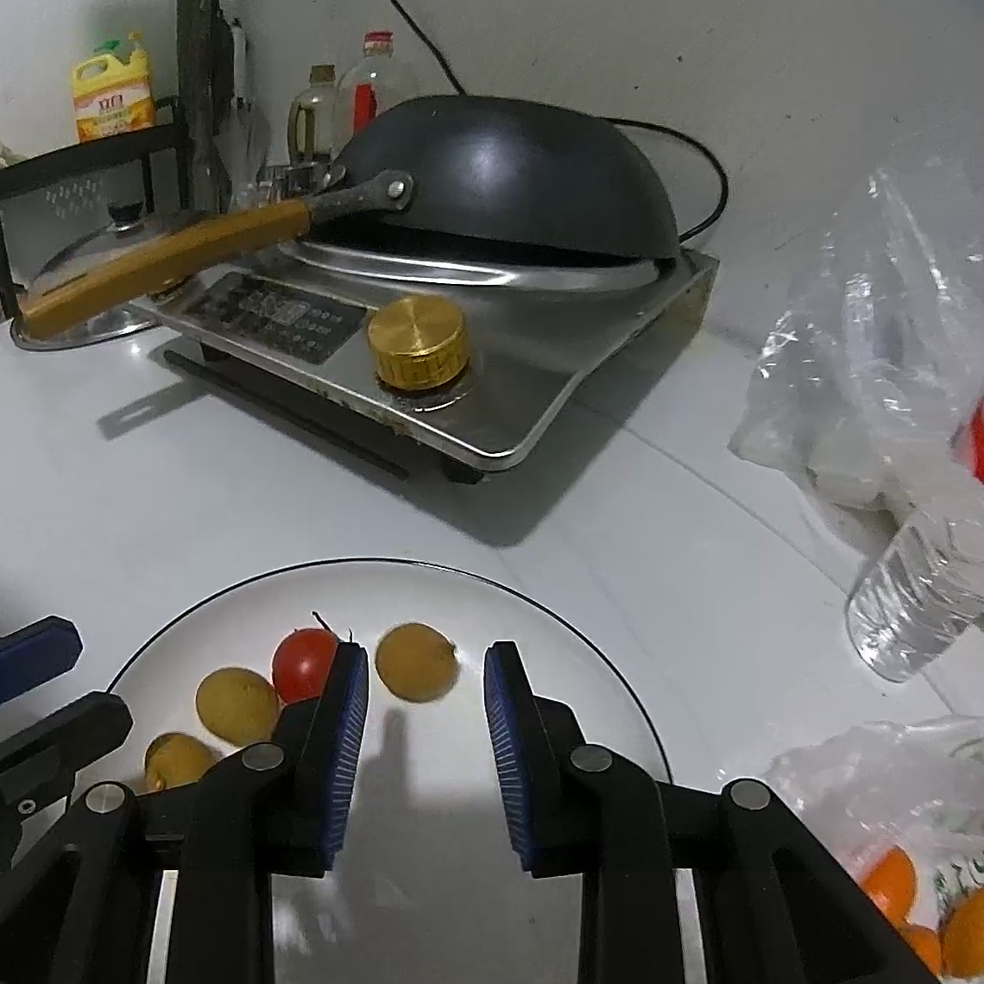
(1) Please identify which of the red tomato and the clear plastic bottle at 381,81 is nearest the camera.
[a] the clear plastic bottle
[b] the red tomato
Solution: b
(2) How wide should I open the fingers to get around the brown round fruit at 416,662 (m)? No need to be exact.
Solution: 0.03 m
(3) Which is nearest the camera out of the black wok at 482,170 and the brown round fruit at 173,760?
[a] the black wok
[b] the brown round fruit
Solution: b
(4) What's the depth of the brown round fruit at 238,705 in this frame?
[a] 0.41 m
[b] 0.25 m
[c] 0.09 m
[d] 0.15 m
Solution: d
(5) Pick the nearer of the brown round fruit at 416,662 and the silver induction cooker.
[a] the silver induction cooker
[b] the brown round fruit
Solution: b
